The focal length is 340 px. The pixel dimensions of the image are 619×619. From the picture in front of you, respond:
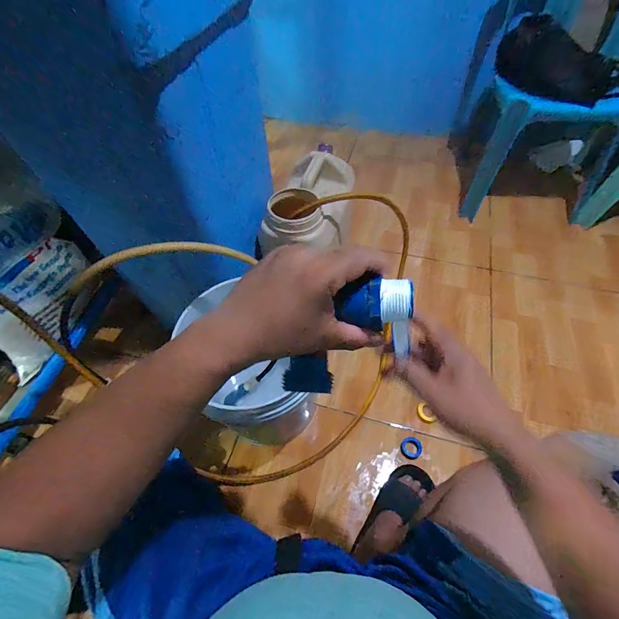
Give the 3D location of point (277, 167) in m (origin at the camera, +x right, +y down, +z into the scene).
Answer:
(-0.126, -0.561, 1.364)

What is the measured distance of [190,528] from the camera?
0.425 m

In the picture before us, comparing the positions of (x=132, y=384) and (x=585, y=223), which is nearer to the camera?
(x=132, y=384)

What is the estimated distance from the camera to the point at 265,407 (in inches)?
22.66

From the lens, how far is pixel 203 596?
1.261 ft

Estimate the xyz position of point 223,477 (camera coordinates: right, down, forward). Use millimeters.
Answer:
(-190, 371, 760)

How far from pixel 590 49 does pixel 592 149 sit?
33.2 cm

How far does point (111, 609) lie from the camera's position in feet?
1.183

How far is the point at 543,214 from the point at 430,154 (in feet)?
1.613

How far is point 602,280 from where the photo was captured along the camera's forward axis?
3.647 ft

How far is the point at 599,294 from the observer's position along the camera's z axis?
1054mm

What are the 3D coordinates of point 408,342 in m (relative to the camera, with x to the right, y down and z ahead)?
(0.101, 0.033, 0.351)

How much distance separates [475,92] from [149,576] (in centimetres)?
170.7

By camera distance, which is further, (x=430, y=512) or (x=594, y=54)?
(x=594, y=54)

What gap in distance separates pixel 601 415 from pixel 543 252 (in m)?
0.577

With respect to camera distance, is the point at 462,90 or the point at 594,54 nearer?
the point at 594,54

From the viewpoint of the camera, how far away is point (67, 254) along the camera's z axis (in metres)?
0.745

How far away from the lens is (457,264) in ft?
3.654

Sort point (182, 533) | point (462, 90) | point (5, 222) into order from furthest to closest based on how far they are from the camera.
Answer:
point (462, 90)
point (5, 222)
point (182, 533)

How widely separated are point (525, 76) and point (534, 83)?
40 millimetres

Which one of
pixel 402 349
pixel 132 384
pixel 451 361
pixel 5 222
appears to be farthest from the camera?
pixel 451 361

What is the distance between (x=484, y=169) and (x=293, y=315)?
1152mm

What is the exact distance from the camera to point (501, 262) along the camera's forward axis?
3.649 feet
